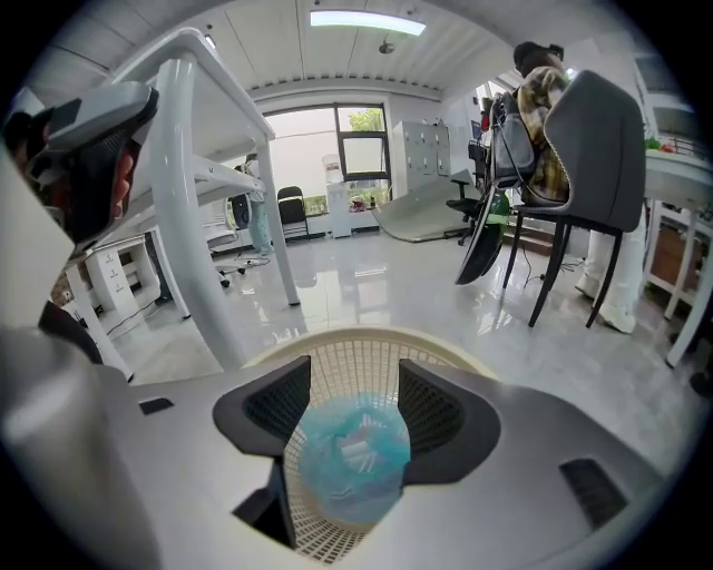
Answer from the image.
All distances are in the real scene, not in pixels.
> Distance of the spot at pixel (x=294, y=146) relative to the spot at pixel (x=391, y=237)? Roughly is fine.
2.5 m.
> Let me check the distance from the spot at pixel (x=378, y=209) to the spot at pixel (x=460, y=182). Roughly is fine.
1.2 m.
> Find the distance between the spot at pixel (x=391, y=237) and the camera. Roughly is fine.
2.3 m.
